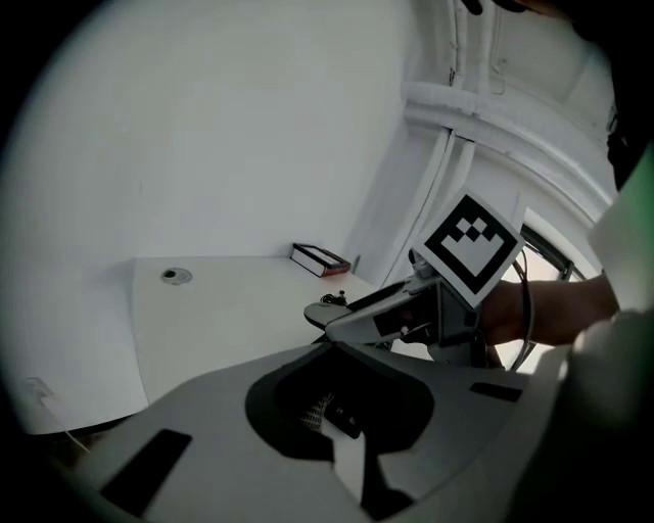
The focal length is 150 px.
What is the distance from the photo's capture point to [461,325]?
0.08 metres

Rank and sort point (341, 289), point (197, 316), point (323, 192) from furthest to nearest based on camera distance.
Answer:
point (323, 192)
point (341, 289)
point (197, 316)

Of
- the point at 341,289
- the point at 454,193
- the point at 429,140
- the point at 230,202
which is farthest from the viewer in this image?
the point at 429,140

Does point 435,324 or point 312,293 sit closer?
point 435,324

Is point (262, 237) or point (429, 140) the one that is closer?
point (262, 237)

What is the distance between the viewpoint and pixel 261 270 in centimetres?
42.7

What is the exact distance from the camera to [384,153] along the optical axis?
870 mm

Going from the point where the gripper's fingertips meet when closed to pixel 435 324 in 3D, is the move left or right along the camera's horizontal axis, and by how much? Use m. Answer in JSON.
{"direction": "right", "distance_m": 0.075}

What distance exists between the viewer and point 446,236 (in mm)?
90

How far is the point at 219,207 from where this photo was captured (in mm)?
329

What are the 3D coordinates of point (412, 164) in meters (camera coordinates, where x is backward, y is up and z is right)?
(-1.063, 0.813, 0.704)

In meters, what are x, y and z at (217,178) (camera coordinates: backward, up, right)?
(-0.290, 0.198, -0.258)

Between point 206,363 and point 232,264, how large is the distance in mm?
294

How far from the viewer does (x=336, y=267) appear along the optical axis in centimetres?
61.3

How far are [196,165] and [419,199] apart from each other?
113.8 cm

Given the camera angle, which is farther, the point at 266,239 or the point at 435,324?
the point at 266,239

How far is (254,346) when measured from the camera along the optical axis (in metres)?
0.20

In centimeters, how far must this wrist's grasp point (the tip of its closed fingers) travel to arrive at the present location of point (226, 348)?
17.5

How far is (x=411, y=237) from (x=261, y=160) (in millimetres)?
953

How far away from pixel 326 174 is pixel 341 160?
113 mm

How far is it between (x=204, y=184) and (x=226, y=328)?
12.37 inches

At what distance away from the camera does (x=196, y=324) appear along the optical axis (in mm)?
182

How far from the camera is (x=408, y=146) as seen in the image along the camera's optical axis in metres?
1.06

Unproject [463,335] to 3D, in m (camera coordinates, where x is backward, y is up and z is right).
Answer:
(-0.084, -0.053, 0.098)

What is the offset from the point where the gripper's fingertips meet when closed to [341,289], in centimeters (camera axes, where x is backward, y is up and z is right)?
(-43.8, -4.4, 4.3)

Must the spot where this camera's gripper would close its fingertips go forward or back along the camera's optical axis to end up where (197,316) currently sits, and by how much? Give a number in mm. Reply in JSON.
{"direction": "forward", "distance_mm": 85}

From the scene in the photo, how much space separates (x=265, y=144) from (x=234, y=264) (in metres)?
0.34
